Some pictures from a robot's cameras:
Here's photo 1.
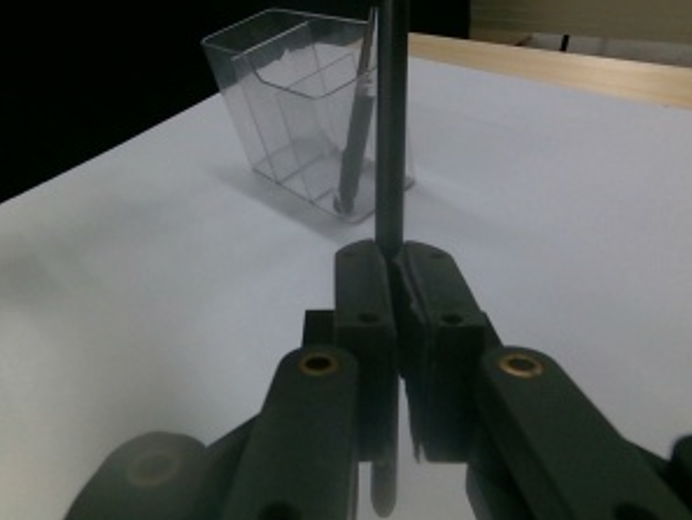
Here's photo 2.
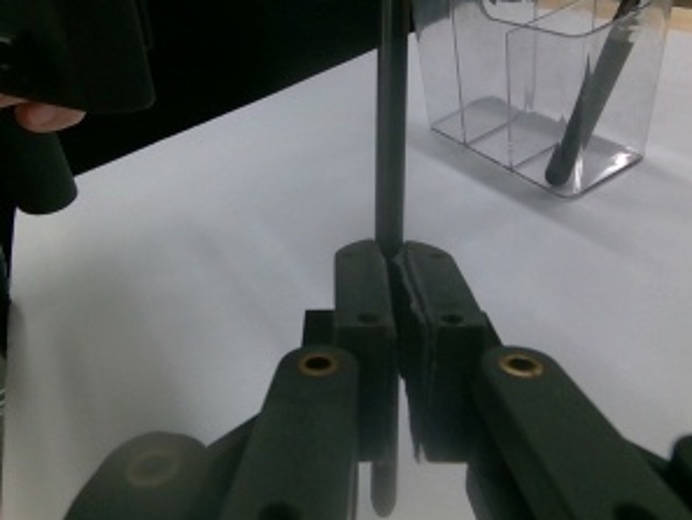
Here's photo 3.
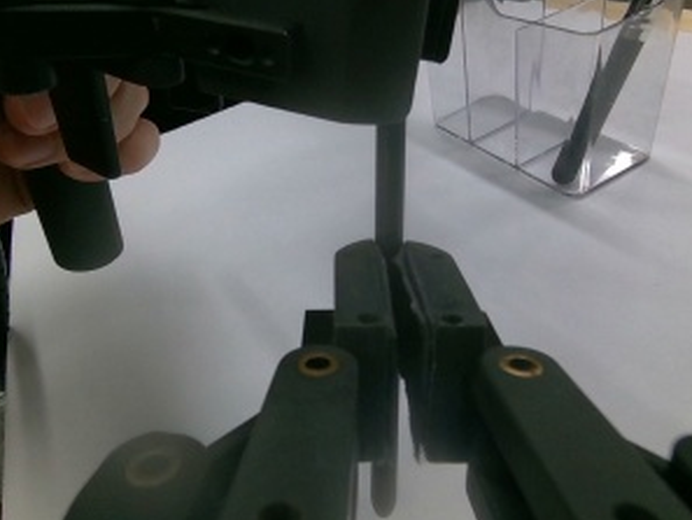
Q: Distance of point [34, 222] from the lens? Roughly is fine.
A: Looks like 37cm.
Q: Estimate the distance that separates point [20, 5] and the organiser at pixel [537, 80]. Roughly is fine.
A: About 22cm apart.
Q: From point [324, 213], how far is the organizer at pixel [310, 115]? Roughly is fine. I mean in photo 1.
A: Somewhere around 8cm.
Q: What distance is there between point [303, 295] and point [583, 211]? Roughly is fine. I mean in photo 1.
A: Straight line: 16cm.
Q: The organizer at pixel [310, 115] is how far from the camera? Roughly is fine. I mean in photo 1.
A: Depth: 27cm.
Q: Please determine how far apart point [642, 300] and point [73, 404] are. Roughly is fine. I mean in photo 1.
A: About 28cm apart.
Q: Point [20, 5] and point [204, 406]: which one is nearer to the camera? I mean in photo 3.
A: Pretty sure it's point [20, 5].
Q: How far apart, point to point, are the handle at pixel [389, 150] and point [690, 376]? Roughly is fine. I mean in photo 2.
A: Roughly 16cm in a straight line.
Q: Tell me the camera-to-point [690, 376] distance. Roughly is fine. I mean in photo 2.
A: About 18cm.
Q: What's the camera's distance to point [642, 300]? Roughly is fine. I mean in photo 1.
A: 22cm.
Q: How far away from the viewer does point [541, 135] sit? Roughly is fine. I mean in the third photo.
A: Somewhere near 26cm.
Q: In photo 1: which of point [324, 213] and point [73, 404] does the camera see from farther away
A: Point [324, 213] is farther.
